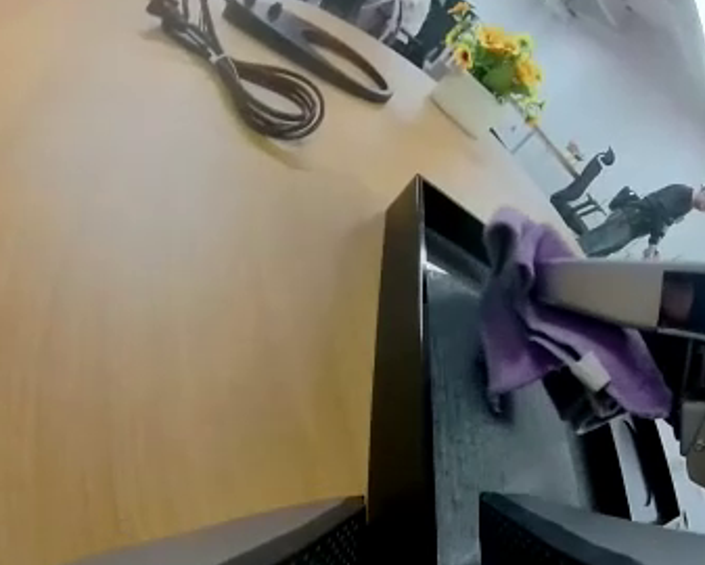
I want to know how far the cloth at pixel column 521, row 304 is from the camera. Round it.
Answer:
The depth is 15 centimetres.
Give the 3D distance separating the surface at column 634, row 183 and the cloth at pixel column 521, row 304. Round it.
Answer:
It's about 395 centimetres.
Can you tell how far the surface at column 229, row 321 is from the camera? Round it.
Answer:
Depth: 12 centimetres.
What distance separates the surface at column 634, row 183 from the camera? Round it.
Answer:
The surface at column 634, row 183 sits about 257 centimetres away.
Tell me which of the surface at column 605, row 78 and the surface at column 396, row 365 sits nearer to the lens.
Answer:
The closer one is the surface at column 396, row 365.
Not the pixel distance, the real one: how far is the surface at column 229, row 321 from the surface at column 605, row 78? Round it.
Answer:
Just about 494 centimetres.
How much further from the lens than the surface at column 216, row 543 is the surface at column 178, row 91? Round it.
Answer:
by 13 centimetres
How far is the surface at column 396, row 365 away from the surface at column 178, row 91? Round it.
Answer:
It comes to 22 centimetres.
